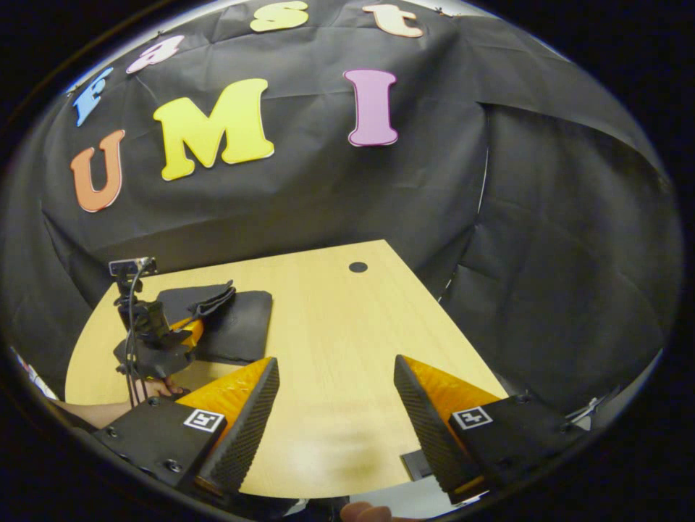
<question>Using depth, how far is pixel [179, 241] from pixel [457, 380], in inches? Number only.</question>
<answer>31.0</answer>
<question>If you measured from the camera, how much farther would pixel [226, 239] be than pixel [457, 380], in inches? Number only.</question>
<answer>21.1</answer>
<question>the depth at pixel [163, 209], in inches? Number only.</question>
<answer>20.6</answer>
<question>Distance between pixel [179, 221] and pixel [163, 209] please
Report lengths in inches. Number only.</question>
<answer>3.0</answer>
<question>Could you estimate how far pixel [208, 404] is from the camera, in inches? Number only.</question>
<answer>2.9</answer>
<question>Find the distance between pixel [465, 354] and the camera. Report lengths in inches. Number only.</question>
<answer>13.7</answer>
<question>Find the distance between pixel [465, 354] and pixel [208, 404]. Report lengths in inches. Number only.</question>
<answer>16.1</answer>
